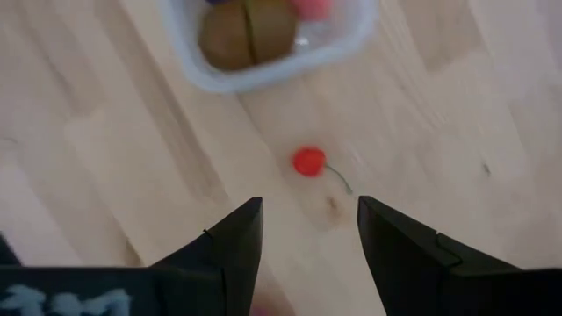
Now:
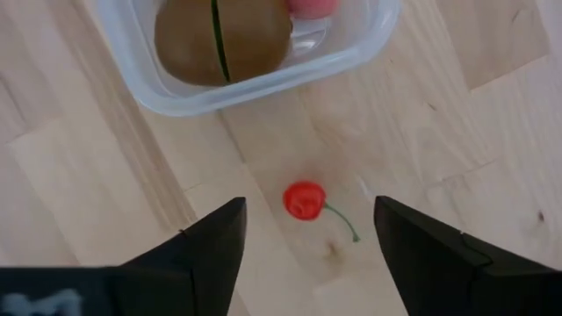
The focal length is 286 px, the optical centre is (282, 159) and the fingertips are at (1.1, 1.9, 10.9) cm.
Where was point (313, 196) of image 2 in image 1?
[315, 159]
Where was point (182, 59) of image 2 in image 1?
[220, 51]
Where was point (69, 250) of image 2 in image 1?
[109, 213]
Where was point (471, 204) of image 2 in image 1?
[435, 162]
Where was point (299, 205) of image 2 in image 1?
[303, 166]
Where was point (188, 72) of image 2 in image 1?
[224, 61]
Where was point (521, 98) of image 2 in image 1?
[466, 78]
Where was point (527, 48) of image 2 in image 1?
[467, 40]
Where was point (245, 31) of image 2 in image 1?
[267, 27]
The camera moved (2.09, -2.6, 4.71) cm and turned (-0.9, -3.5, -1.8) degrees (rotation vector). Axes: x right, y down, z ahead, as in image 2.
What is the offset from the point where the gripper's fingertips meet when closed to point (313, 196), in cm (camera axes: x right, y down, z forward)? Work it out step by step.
Match in image 1: (315, 159)
Lens distortion: small
Corrected for the turn = (315, 159) rotated by (0.9, 3.5, 1.8) degrees = (333, 156)
Parallax in y = 156 - 196 = -40 px
Pixels from centre = 156 - 159 = -3 px
Depth = (focal length * move down - pixels from centre * move ahead) / parallax = (286 * (-2.6) - (-3) * 4.71) / (-40) = (-743.6 - (-14.13)) / (-40) = -729.47 / (-40) = 18.2 cm
Right of the camera = (x - centre x) * depth / focal length = (313 - 282) * 18.2 / 286 = 2.0 cm
Down from the camera = (y - centre y) * depth / focal length = (196 - 159) * 18.2 / 286 = 2.4 cm
Offset = (right, down, depth) - fingertips = (2.0, 2.4, 18.2) - (1.1, 1.9, 10.9) = (0.9, 0.5, 7.3) cm
Is that point where the fingertips would close? no
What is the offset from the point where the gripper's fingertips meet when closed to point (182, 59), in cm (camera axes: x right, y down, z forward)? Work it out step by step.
Match in image 1: (220, 51)
Lens distortion: small
Corrected for the turn = (220, 51) rotated by (0.9, 3.5, 1.8) degrees = (241, 45)
Parallax in x = 241 - 182 = 59 px
Pixels from centre = 241 - 282 = -41 px
Depth = (focal length * move right - pixels from centre * move ahead) / parallax = (286 * 2.09 - (-41) * 4.71) / 59 = (597.74 - (-193.11)) / 59 = 790.85 / 59 = 13.4 cm
Right of the camera = (x - centre x) * depth / focal length = (182 - 282) * 13.4 / 286 = -4.7 cm
Down from the camera = (y - centre y) * depth / focal length = (59 - 159) * 13.4 / 286 = -4.7 cm
Offset = (right, down, depth) - fingertips = (-4.7, -4.7, 13.4) - (1.1, 1.9, 10.9) = (-5.8, -6.6, 2.5) cm
Is that point where the fingertips would close? no
